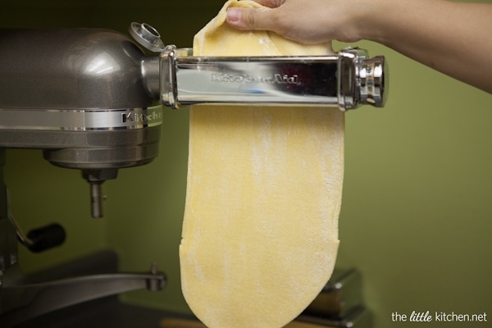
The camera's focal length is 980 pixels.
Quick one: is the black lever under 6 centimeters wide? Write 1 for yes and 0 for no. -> 1
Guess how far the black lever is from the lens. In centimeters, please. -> Roughly 121 centimeters.
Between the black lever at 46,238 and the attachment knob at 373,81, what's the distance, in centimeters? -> approx 53 centimeters
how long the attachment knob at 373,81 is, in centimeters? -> close to 4 centimeters
